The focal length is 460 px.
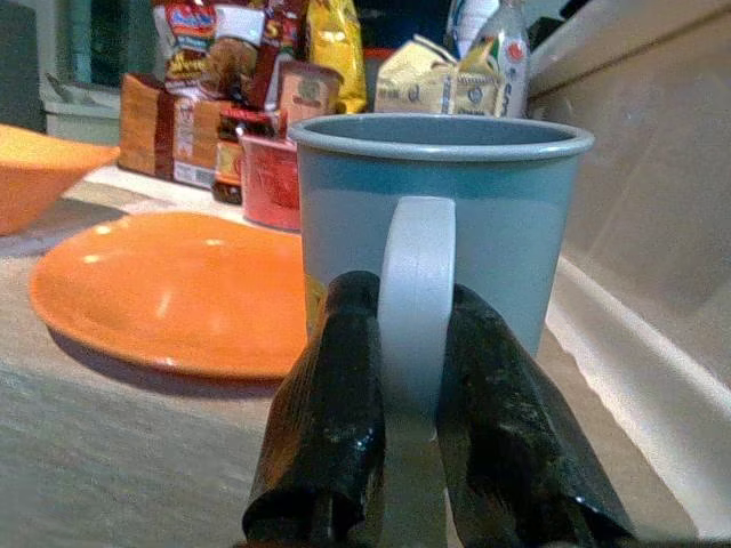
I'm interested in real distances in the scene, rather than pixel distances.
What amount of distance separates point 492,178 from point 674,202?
196 millimetres

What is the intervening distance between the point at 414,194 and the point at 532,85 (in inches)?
20.09

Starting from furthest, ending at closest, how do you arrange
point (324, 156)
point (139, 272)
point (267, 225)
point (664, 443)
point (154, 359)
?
point (267, 225) → point (139, 272) → point (664, 443) → point (154, 359) → point (324, 156)

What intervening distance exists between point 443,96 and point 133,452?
380mm

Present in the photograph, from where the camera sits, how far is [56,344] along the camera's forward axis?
7.34 inches

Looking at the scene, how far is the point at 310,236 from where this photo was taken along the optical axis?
133 mm

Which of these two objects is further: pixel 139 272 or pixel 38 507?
pixel 139 272

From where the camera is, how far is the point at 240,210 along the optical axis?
0.520m

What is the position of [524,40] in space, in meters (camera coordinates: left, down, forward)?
(-0.174, -0.247, 0.500)

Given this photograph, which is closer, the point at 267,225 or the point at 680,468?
the point at 680,468

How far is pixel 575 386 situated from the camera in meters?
0.233

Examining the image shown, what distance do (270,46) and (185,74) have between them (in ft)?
0.379

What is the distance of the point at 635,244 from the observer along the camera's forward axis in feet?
0.893

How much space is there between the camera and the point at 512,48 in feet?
1.622

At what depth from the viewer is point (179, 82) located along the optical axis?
568 mm

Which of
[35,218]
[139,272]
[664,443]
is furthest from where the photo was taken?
[35,218]

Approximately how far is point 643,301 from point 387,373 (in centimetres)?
22.8

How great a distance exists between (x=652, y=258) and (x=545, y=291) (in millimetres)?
160

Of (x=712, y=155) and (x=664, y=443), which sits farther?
(x=712, y=155)

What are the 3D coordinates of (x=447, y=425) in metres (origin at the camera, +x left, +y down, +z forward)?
(-0.013, 0.024, 0.072)

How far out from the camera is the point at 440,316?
0.248ft

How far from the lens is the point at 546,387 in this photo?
0.213 feet

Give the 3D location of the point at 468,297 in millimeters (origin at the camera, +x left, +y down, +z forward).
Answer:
(-19, 5, 84)
